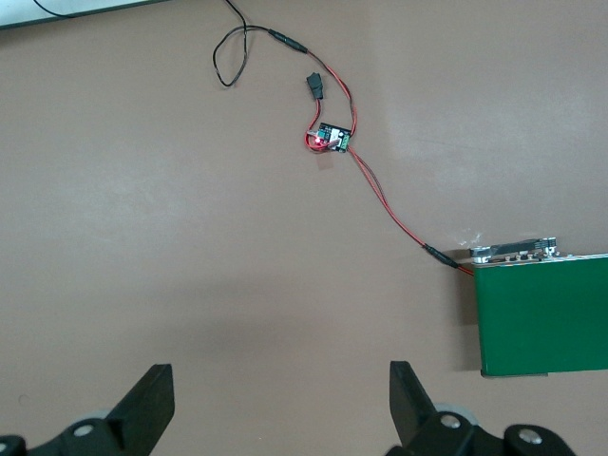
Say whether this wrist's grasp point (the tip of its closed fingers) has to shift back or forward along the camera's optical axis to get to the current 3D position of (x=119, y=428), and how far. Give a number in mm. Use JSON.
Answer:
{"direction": "back", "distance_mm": 53}

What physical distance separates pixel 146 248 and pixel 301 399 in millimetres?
358

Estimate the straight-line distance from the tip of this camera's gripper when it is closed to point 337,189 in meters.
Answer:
0.433

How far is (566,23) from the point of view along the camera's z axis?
0.522 metres

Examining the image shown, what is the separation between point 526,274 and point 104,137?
0.677 meters

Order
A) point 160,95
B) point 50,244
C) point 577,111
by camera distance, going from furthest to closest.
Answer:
point 50,244 > point 160,95 > point 577,111

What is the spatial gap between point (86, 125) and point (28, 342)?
1.307ft

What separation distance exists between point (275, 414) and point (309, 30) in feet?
2.022

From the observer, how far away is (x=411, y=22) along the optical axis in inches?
21.49

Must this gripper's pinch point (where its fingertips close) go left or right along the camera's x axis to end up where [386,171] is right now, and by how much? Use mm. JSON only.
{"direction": "right", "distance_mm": 131}

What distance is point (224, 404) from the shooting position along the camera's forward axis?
2.020 ft

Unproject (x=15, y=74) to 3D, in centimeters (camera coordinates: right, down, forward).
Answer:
(-49.7, -26.9, 62.4)

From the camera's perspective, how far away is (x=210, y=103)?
58.8 cm

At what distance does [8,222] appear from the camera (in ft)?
2.107

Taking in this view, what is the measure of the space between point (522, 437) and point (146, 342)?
63.8 centimetres

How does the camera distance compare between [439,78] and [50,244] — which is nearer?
[439,78]

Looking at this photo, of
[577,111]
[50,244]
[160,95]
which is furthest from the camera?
[50,244]

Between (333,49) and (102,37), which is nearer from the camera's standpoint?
(333,49)

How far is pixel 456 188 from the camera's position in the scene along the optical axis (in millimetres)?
553

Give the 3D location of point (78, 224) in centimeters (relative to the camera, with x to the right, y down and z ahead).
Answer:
(-39.3, -1.3, 62.7)

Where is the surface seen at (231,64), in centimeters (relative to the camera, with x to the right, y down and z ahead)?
(-12.0, -26.7, 58.1)

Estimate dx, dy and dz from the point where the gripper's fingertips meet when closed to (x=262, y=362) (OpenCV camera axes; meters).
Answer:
(-0.063, 0.152, 0.439)

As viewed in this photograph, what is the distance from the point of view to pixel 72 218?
0.628 m

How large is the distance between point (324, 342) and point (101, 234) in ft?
1.371

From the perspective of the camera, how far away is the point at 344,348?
0.587 meters

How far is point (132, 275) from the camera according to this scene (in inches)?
24.44
